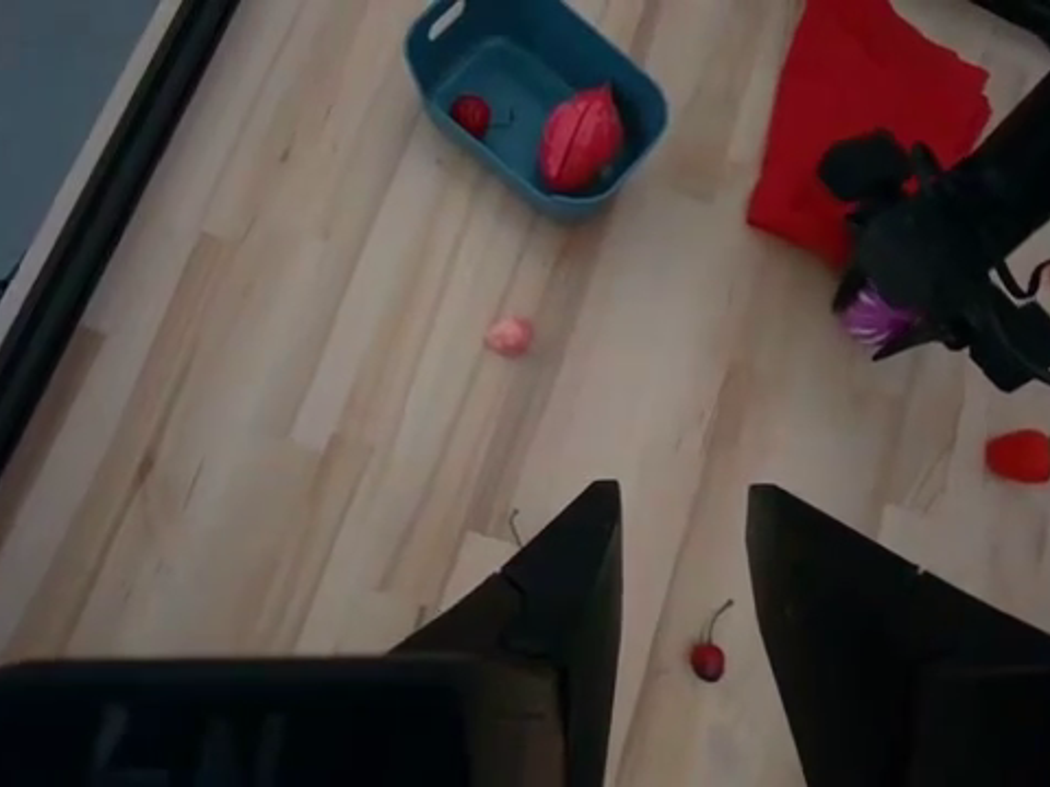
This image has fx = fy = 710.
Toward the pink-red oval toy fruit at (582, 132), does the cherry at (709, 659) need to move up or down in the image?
Up

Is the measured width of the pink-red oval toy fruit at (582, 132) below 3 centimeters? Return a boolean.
False

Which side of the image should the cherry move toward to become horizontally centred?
Left

